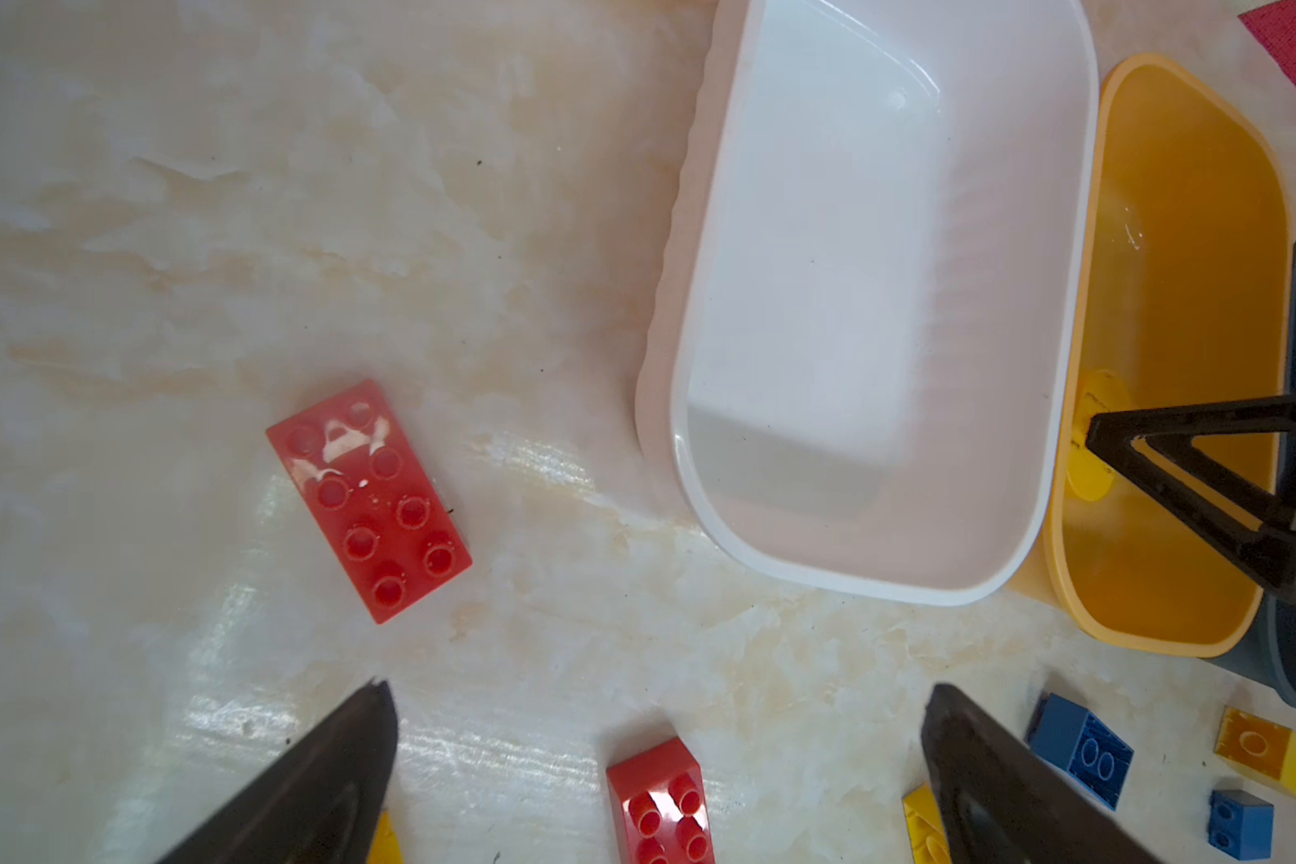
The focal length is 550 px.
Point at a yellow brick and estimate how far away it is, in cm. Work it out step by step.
Position in the image: (1260, 745)
Endpoints: (1256, 780), (1280, 725)
Size in the image = √((1280 - 1256)² + (780 - 725)²) = 60 px
True size ≈ 3.6 cm
Distance from the camera = focal length × true size / size in the image = 550 × 3.6 / 60 = 33.0 cm
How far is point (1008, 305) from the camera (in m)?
0.239
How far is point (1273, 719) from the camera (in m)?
0.395
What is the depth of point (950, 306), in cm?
26.4
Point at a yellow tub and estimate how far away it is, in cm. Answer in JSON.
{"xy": [1184, 296], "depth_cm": 31.8}
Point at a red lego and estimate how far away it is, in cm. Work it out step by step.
Position in the image: (345, 449)
Endpoints: (318, 404), (427, 593)
Size in the image = √((427 - 318)² + (593 - 404)²) = 218 px
True size ≈ 6.3 cm
Distance from the camera = focal length × true size / size in the image = 550 × 6.3 / 218 = 15.9 cm
